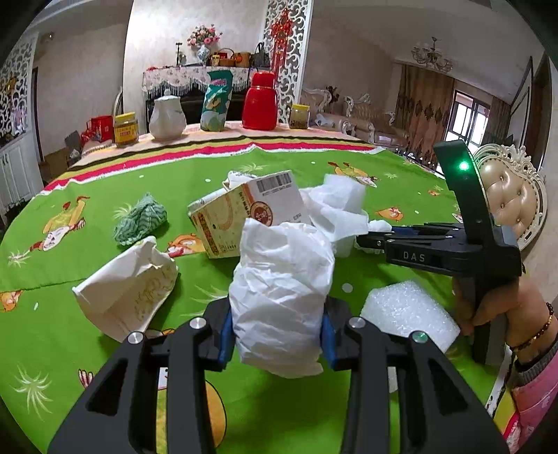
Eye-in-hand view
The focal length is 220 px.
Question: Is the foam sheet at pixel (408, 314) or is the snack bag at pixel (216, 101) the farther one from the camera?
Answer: The snack bag

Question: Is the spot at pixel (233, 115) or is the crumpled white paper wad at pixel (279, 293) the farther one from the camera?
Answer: The spot at pixel (233, 115)

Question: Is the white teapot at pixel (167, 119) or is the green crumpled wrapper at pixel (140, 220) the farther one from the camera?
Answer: The white teapot

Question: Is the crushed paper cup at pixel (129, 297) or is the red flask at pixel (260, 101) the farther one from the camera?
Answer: The red flask

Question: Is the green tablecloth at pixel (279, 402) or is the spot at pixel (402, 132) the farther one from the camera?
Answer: The spot at pixel (402, 132)

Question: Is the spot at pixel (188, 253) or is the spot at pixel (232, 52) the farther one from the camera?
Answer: The spot at pixel (232, 52)

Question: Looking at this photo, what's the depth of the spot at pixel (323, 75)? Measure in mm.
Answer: 2941 mm

